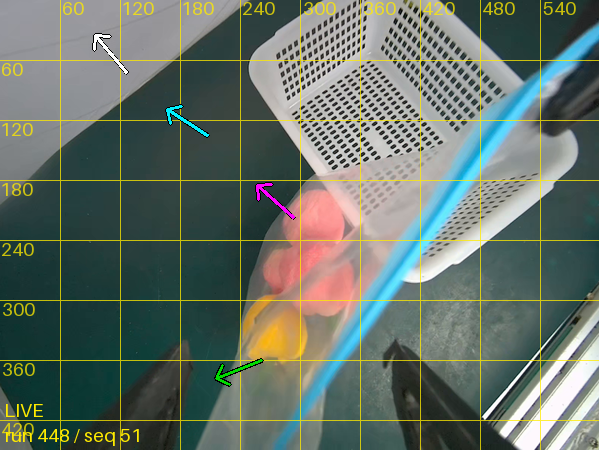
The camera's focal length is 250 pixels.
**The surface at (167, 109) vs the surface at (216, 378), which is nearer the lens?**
the surface at (216, 378)

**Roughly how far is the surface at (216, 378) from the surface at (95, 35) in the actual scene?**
around 492 millimeters

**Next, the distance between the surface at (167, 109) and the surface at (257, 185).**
around 212 millimeters

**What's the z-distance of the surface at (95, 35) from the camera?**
around 347 millimeters

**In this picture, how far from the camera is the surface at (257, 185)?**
around 402 millimeters

